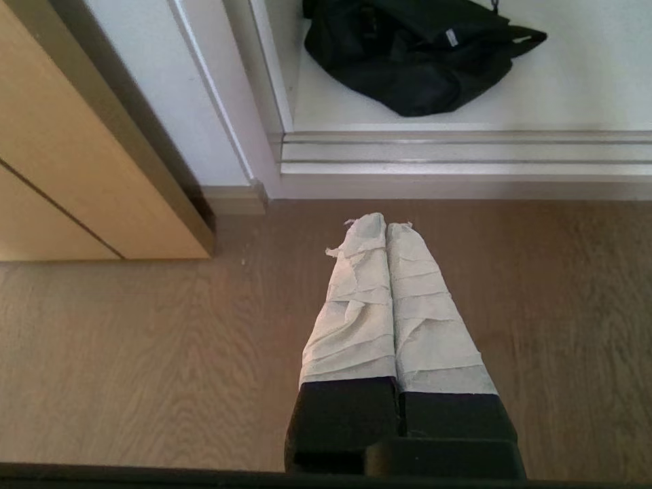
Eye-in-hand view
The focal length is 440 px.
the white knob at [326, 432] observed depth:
no white knob visible
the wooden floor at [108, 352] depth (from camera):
71 centimeters
